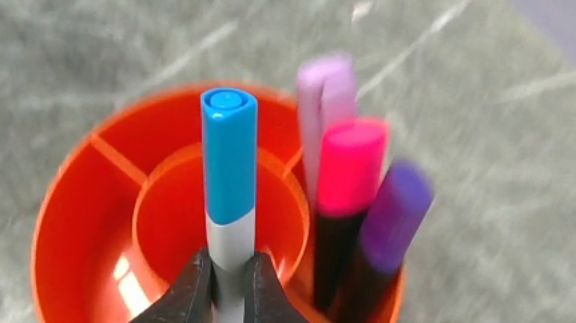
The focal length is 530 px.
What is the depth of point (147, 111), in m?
0.23
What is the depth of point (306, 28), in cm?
35.9
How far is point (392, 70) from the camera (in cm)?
34.8
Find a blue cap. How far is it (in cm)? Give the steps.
Pixel: (229, 110)
Opposite edges: (203, 156), (255, 156)
Size in pixels = 255 - 203 = 52 px
Real size ≈ 1.1 cm
Depth = focal length · real size / size in pixels = 530 · 1.1 / 52 = 11.2 cm
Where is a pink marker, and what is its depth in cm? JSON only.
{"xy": [326, 88], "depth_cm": 19.4}
